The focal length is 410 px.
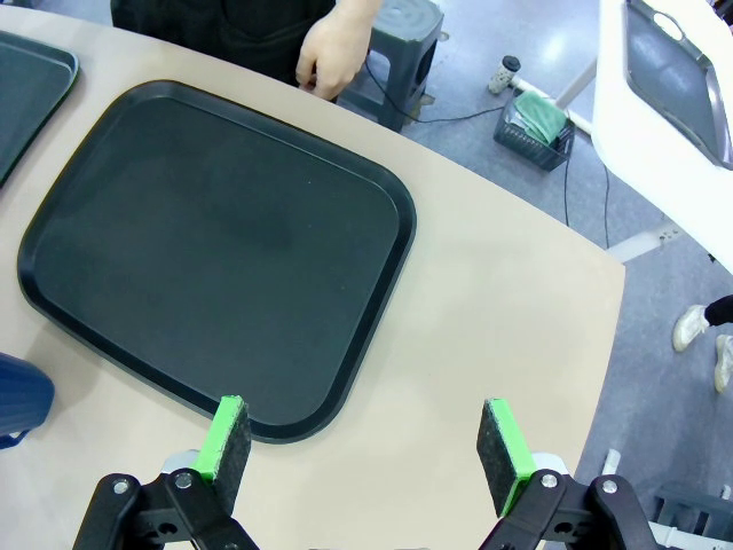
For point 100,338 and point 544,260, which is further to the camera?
point 544,260

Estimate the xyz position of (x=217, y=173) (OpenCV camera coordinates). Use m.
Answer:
(-0.141, -0.105, 0.361)

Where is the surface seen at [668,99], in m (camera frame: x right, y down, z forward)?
(0.493, -0.305, 0.498)

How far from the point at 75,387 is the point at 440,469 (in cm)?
33.5

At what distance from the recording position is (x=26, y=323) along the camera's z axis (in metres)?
0.30

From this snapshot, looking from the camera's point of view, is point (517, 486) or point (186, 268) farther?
point (186, 268)

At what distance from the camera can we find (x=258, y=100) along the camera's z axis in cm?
39.0

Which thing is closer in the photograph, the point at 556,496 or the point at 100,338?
the point at 556,496

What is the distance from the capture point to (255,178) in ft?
1.20

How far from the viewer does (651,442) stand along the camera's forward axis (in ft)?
4.26

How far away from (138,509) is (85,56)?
0.53 metres

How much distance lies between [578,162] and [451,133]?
1.906 feet

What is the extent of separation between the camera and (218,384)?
31.9 centimetres

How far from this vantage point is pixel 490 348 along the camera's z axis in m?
0.37

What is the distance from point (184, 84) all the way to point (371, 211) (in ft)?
0.79

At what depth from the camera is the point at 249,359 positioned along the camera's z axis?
32.8cm

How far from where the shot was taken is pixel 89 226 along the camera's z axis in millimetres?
328

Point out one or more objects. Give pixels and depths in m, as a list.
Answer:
- stool (401, 28): 1.004 m
